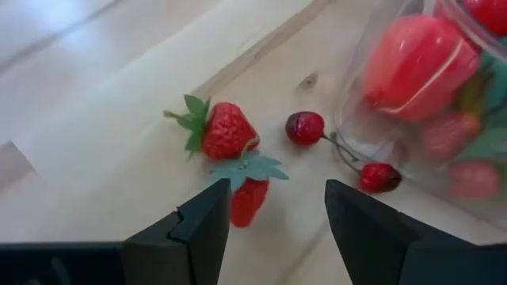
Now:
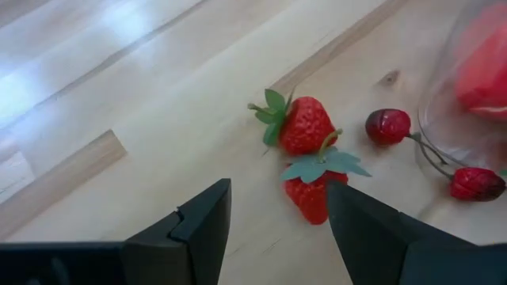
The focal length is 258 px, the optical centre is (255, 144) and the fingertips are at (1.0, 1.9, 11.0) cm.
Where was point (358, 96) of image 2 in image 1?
[280, 99]
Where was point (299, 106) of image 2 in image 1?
[215, 112]
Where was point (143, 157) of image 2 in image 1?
[55, 169]
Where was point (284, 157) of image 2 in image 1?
[208, 163]
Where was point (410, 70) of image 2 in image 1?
[328, 71]
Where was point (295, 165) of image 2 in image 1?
[216, 172]
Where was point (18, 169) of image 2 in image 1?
out of view
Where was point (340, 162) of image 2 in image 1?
[260, 167]
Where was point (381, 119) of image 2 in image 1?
[297, 122]
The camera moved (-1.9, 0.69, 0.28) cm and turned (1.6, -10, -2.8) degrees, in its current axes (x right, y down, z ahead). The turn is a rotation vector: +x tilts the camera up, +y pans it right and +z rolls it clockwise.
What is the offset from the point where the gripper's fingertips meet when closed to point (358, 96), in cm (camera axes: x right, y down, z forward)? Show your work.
Same point in image 1: (280, 99)
Lens distortion: small
Without the rotation = (280, 99) rotated by (-1.6, 10, 2.8) degrees = (329, 107)
Shift in x = 329 − 358 = -29 px
Pixels from centre = 329 − 255 = 74 px
Depth = (focal length × move right − pixels from centre × move ahead) ÷ shift = (258 × (-1.9) − 74 × 0.28) ÷ (-29) = (-490.2 − 20.72) ÷ (-29) = -510.92 ÷ (-29) = 17.6 cm
Right of the camera = (x − centre x) × depth ÷ focal length = (358 − 255) × 17.6 ÷ 258 = 7.0 cm
Down from the camera = (y − centre y) × depth ÷ focal length = (96 − 144) × 17.6 ÷ 258 = -3.3 cm
From the fingertips = (right, down, depth) − fingertips = (7.0, -3.3, 17.6) − (1.0, 1.9, 11.0) = (6.0, -5.2, 6.6) cm
Between the fingers? no
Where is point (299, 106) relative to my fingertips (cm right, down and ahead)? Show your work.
Same point in image 1: (215, 112)
Lens distortion: small
Without the rotation = (215, 112) rotated by (-1.6, 10, 2.8) degrees = (262, 119)
Shift in x = 262 − 299 = -37 px
Pixels from centre = 262 − 255 = 7 px
Depth = (focal length × move right − pixels from centre × move ahead) ÷ shift = (258 × (-1.9) − 7 × 0.28) ÷ (-37) = (-490.2 − 1.96) ÷ (-37) = -492.16 ÷ (-37) = 13.3 cm
Right of the camera = (x − centre x) × depth ÷ focal length = (299 − 255) × 13.3 ÷ 258 = 2.3 cm
Down from the camera = (y − centre y) × depth ÷ focal length = (106 − 144) × 13.3 ÷ 258 = -2.0 cm
From the fingertips = (right, down, depth) − fingertips = (2.3, -2.0, 13.3) − (1.0, 1.9, 11.0) = (1.3, -3.9, 2.3) cm
Between the fingers? no
